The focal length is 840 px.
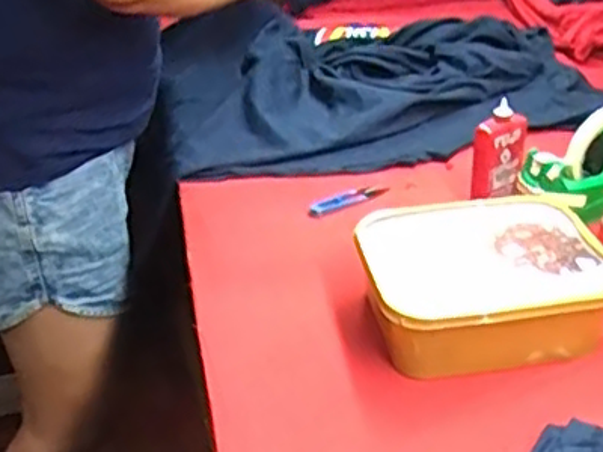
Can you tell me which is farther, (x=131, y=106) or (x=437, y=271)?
(x=131, y=106)

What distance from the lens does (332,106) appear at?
116.5 cm

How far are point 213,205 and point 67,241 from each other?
0.194 m

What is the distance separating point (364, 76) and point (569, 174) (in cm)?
43.1

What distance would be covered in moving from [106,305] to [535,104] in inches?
25.32

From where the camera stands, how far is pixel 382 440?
0.624 m

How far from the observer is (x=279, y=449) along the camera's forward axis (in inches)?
24.42

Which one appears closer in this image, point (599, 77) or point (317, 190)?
point (317, 190)

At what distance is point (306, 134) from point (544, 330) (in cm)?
48.0

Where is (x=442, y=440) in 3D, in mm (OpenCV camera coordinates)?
(104, 158, 620)

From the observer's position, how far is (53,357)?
3.526 ft

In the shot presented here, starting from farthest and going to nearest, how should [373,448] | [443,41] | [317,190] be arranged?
[443,41], [317,190], [373,448]

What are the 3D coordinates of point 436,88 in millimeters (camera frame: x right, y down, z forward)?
(190, -194, 1190)

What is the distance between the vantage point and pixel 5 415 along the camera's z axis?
166.0 centimetres

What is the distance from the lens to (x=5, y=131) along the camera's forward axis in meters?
0.948

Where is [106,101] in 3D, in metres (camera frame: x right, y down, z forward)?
(-0.238, -0.152, 1.031)

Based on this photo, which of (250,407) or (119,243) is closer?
(250,407)

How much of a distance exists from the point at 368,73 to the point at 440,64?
0.106m

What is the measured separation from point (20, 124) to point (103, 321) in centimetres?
27.3

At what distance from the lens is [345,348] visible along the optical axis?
713mm

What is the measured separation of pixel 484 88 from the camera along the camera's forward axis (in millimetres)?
1192

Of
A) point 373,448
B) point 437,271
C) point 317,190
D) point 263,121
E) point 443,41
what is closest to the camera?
point 373,448

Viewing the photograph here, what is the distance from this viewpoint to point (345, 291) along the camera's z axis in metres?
0.789
